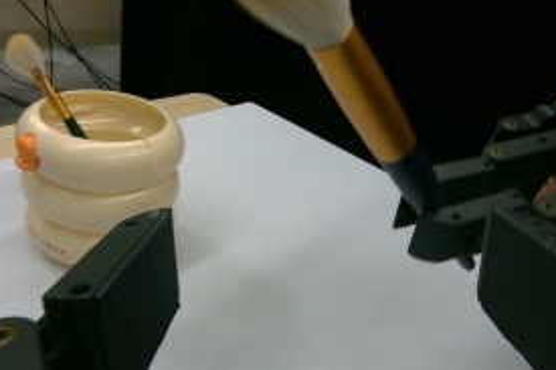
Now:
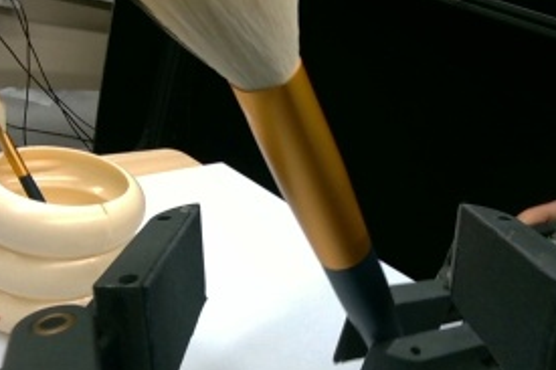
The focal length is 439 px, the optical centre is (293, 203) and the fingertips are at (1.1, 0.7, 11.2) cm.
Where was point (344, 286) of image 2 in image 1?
[398, 173]
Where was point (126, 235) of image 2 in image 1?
[168, 170]
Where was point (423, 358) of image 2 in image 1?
[462, 222]
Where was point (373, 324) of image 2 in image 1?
[422, 198]
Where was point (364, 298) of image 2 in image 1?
[414, 180]
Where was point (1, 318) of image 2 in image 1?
[65, 252]
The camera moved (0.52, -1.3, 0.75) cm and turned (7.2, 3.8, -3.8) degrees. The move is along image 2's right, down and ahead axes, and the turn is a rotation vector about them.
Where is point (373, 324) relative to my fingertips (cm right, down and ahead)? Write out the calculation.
Match in image 1: (422, 198)
Lens distortion: small
Without the rotation = (422, 198) rotated by (-7.2, -3.8, 3.8) degrees = (390, 261)
Disparity in y = 261 - 324 = -63 px
Pixels from centre = 261 - 203 = 58 px
Depth = (focal length × move down - pixels from centre × move ahead) / disparity = (439 × (-1.3) - 58 × 0.75) / (-63) = (-570.7 - 43.5) / (-63) = -614.2 / (-63) = 9.7 cm
Right of the camera = (x - centre x) × depth / focal length = (373 - 293) × 9.7 / 439 = 1.8 cm
Down from the camera = (y - centre y) × depth / focal length = (324 - 203) × 9.7 / 439 = 2.7 cm
Offset = (right, down, depth) - fingertips = (1.8, 2.7, 9.7) - (1.1, 0.7, 11.2) = (0.7, 2.0, -1.5) cm
Would the fingertips close on that exact spot? maybe
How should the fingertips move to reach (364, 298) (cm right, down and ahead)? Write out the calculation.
Match in image 1: (414, 180)
Lens distortion: small
Without the rotation = (414, 180) rotated by (-7.2, -3.8, 3.8) degrees = (383, 242)
Disparity in y = 242 - 298 = -56 px
Pixels from centre = 242 - 203 = 39 px
Depth = (focal length × move down - pixels from centre × move ahead) / disparity = (439 × (-1.3) - 39 × 0.75) / (-56) = (-570.7 - 29.25) / (-56) = -599.95 / (-56) = 10.7 cm
Right of the camera = (x - centre x) × depth / focal length = (364 - 293) × 10.7 / 439 = 1.7 cm
Down from the camera = (y - centre y) × depth / focal length = (298 - 203) × 10.7 / 439 = 2.3 cm
Offset = (right, down, depth) - fingertips = (1.7, 2.3, 10.7) - (1.1, 0.7, 11.2) = (0.6, 1.6, -0.5) cm
Would the fingertips close on that exact spot? maybe
